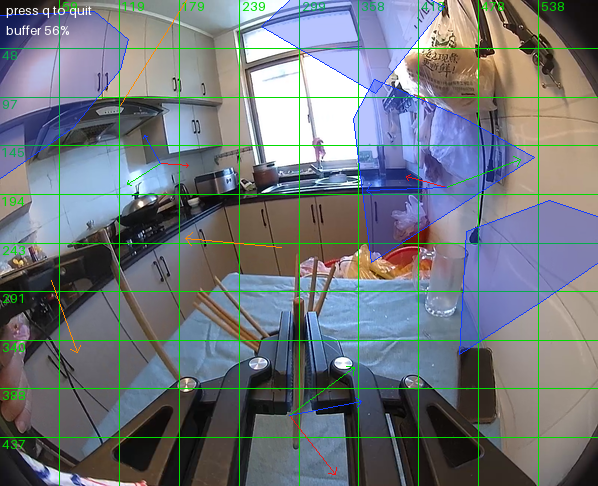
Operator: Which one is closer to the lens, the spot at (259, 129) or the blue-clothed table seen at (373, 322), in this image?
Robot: The blue-clothed table seen at (373, 322)
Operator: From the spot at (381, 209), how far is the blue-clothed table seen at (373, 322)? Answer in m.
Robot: 1.09 m
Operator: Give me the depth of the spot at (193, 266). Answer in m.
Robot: 1.39 m
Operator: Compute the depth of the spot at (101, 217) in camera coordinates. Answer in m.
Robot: 1.12 m
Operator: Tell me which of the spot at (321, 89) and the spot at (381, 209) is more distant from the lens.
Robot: The spot at (321, 89)
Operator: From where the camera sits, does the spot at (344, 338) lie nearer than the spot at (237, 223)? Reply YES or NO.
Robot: YES
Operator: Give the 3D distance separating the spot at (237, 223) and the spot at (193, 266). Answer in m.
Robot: 0.52 m
